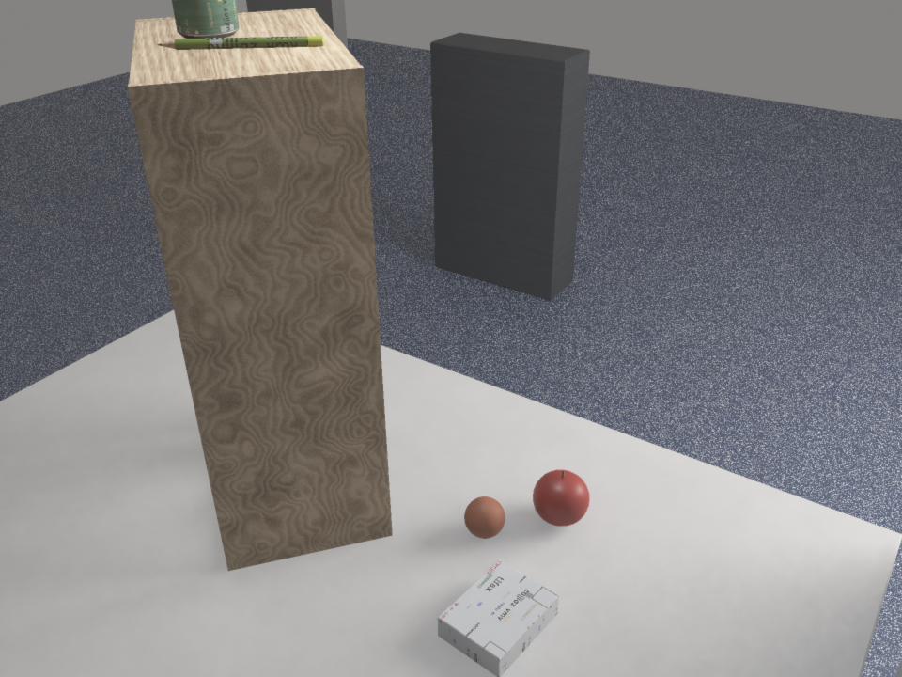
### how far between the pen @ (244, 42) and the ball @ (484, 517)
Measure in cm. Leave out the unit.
49.8

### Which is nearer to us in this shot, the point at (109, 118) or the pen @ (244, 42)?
pen @ (244, 42)

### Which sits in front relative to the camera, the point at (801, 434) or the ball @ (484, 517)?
ball @ (484, 517)

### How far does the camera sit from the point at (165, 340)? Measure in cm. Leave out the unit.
122.5

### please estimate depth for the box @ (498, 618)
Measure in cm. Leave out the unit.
76.2

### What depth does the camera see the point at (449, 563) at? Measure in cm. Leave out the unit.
85.3

